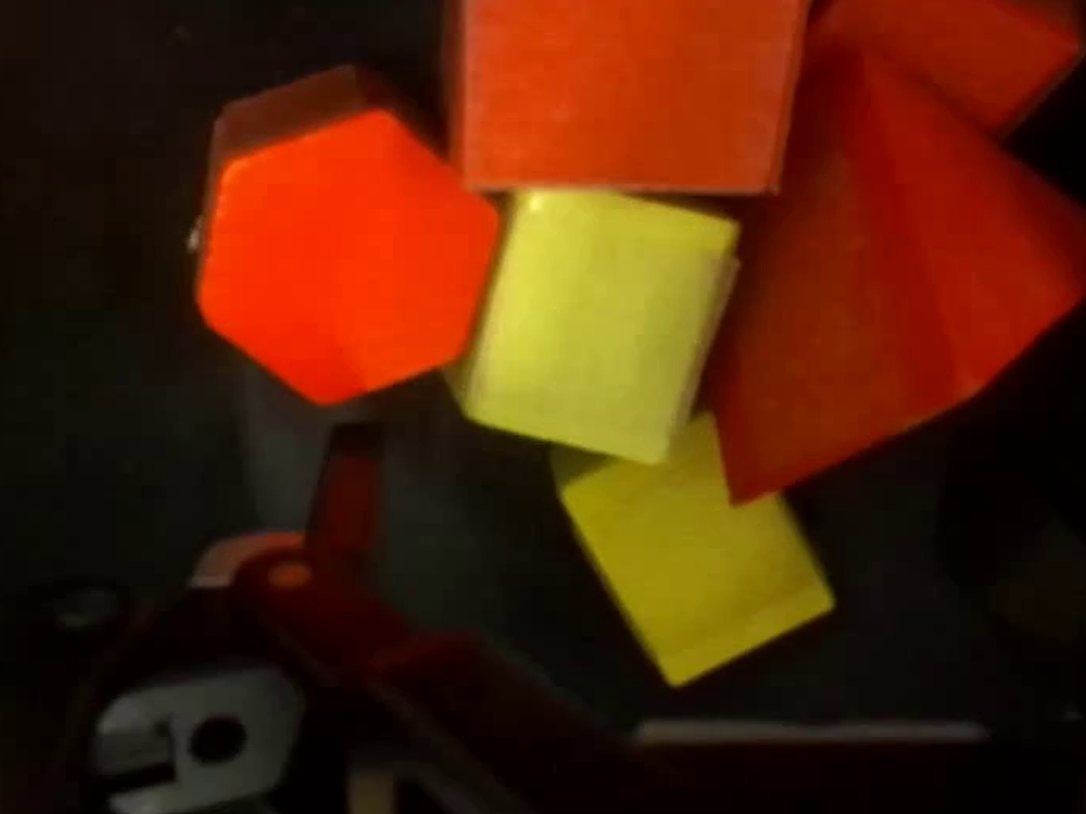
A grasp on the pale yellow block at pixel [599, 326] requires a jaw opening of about 30 millimeters.
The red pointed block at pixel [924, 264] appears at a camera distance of 127 millimeters.
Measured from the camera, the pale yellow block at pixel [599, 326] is 146 millimeters away.
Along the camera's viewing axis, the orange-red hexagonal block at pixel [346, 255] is 141 millimeters out.
